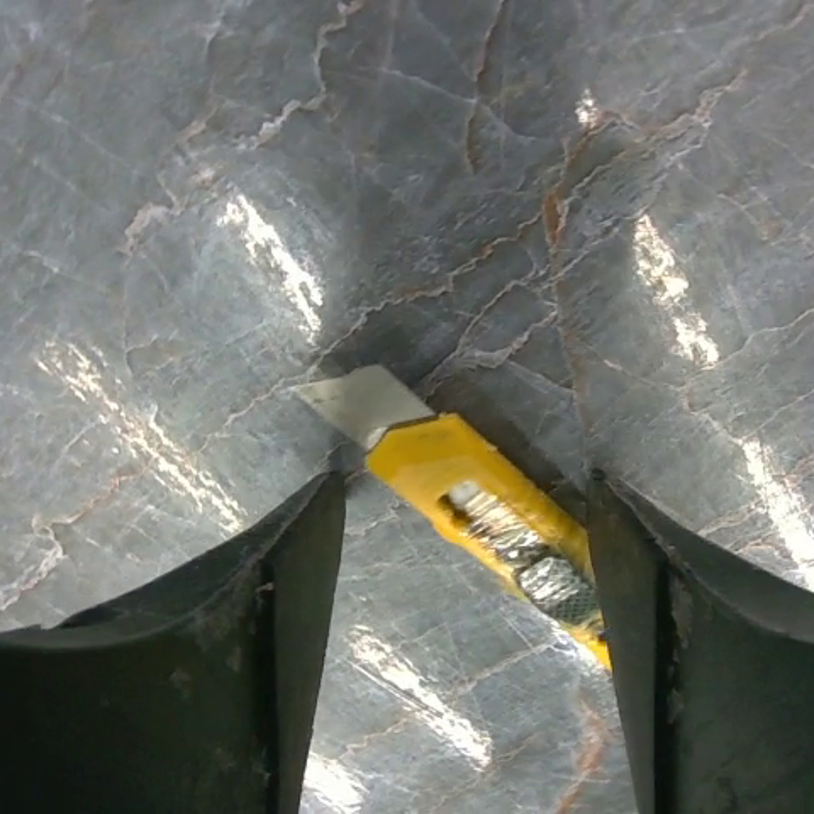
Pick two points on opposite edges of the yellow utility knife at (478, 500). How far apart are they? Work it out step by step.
Actual size ≈ 2.2 cm
Endpoints: (445, 537), (512, 463)
Size in pixels = √((512 - 445)² + (537 - 463)²) = 100 px
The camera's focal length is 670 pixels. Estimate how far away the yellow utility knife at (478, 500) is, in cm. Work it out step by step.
Distance from the camera = focal length × actual size / size in pixels = 670 × 2.2 / 100 = 14.7 cm
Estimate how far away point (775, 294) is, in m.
0.127
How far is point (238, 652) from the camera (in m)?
0.080
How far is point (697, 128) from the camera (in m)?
0.113
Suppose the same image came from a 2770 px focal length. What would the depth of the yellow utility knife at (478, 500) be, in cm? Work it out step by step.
Distance from the camera = focal length × actual size / size in pixels = 2770 × 2.2 / 100 = 60.9 cm
